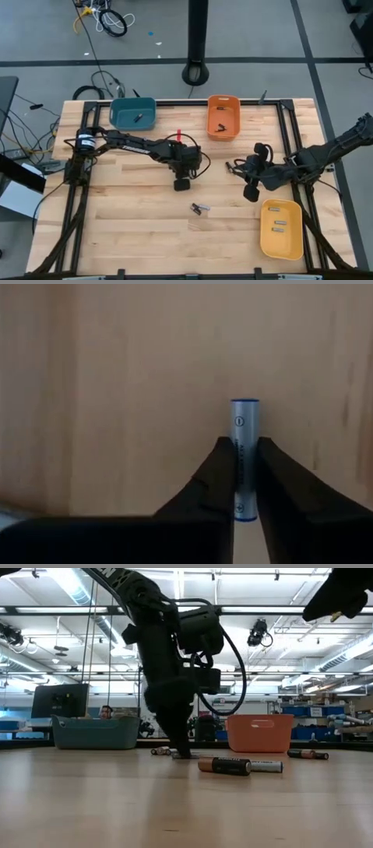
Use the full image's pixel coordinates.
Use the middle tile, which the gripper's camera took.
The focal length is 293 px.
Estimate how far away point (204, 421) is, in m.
0.087
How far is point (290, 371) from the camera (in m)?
0.087
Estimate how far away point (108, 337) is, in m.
0.085
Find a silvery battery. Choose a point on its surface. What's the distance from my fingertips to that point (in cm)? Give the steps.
Where the fingertips would meet: pixel (243, 455), depth: about 11.0 cm
Silvery battery: pixel (243, 434), depth: about 8.7 cm
Ahead = object depth - fingertip depth = 8.7 - 11.0 = -2.3 cm
Right of the fingertips: about -0.2 cm
Down from the fingertips: about -1.0 cm
Distance = sqrt(ahead^2 + right^2 + down^2) = sqrt((-2.3)^2 + (-0.2)^2 + (-1.0)^2) = 2.5 cm
